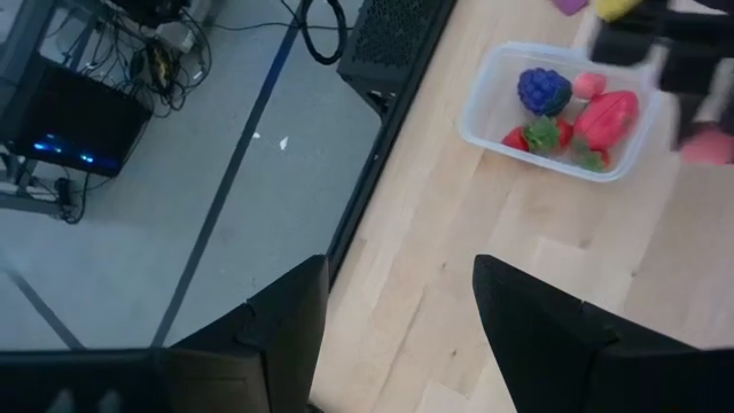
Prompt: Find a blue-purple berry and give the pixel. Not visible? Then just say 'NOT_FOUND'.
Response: x=543, y=90

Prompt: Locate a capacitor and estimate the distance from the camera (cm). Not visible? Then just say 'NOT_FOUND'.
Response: NOT_FOUND

